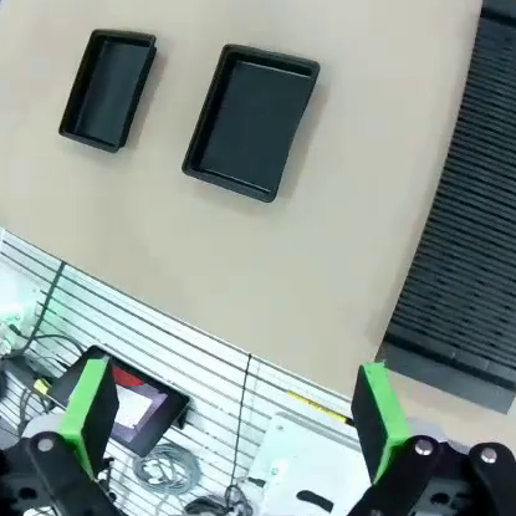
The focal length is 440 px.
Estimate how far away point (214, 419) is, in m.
0.772
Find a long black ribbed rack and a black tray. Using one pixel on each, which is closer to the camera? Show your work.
Long black ribbed rack: pixel (486, 261), depth ≈ 45.3 cm
Black tray: pixel (260, 90), depth ≈ 58.0 cm
Comparison: 45.3 < 58.0
Answer: long black ribbed rack
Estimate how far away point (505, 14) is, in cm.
40.7
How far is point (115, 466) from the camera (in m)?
0.879
